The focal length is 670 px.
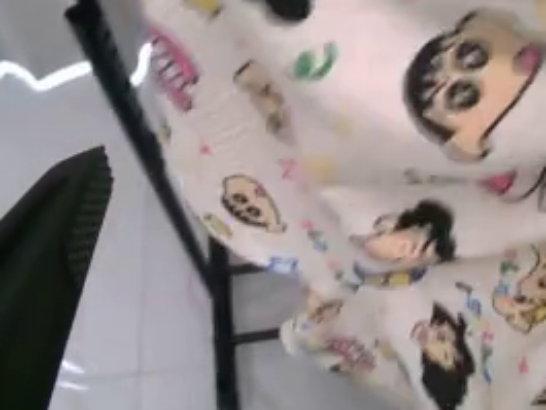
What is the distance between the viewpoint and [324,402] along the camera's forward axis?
115.9 cm

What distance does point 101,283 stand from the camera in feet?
4.333

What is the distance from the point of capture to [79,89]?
1569mm

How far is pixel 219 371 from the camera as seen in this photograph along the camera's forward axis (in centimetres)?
117.6

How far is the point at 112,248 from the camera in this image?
1.361 metres

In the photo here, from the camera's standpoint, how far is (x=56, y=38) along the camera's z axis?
1622 mm

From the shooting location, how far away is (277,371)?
119.6 centimetres

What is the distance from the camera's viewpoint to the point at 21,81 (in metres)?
1.598
